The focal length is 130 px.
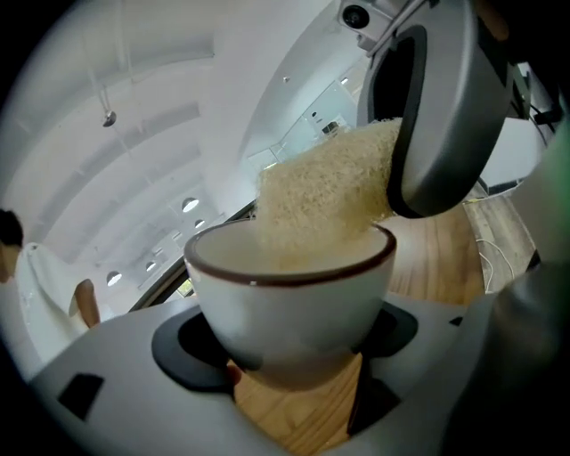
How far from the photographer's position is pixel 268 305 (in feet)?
0.135

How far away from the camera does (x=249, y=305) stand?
0.042 m

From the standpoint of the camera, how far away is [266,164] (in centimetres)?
370.6

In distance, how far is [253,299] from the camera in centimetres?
4.2

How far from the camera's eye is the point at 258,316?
43 millimetres

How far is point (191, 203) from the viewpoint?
302.4 centimetres

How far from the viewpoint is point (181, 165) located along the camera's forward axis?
2875mm

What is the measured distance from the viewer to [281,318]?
1.64 inches

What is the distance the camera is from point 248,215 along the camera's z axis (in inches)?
23.82
